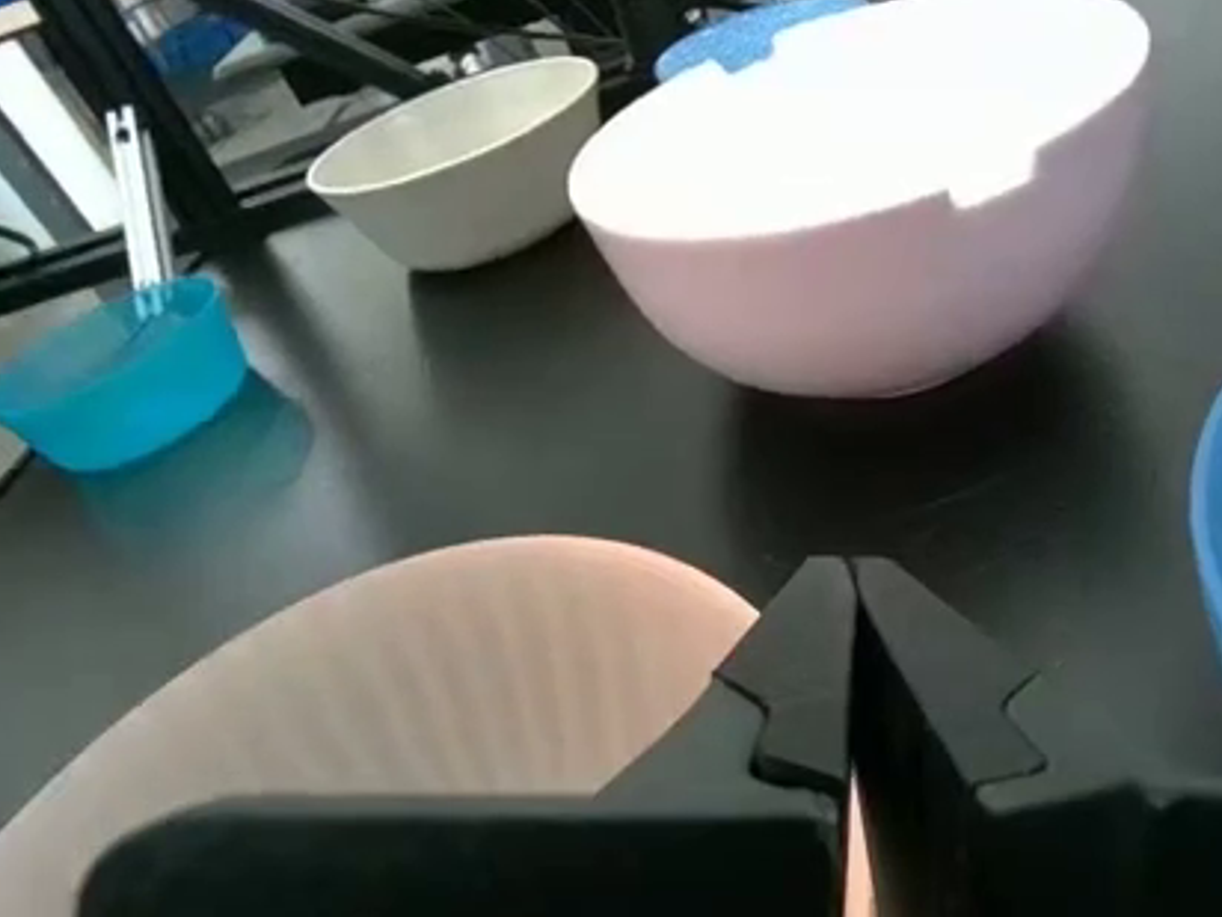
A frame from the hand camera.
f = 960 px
1. Now determine: the white bowl at pixel (956,120) or the blue bowl at pixel (126,375), which is farther from the camera?
From the camera's viewpoint, the farther of the white bowl at pixel (956,120) and the blue bowl at pixel (126,375) is the blue bowl.
2. how far is the blue bowl at pixel (126,375) from the white bowl at pixel (956,120) in real life
A rough figure will do.
From the white bowl at pixel (956,120) to the blue bowl at pixel (126,375) it is 39 centimetres.
3. how wide is the white bowl at pixel (956,120), more than 8.7 centimetres?
Yes
